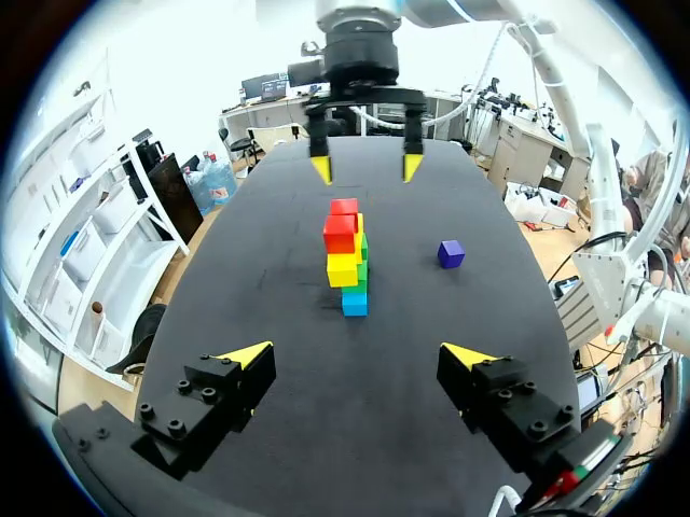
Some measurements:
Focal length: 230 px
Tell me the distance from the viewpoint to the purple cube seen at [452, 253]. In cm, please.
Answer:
~31.6 cm.
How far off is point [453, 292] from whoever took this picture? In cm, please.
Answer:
~30.9 cm.
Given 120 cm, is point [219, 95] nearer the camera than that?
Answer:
No.
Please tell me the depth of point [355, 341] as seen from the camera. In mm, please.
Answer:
~269 mm.
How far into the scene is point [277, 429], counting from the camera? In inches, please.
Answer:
~7.7 in.
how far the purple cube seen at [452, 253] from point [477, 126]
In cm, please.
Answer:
~258.5 cm.
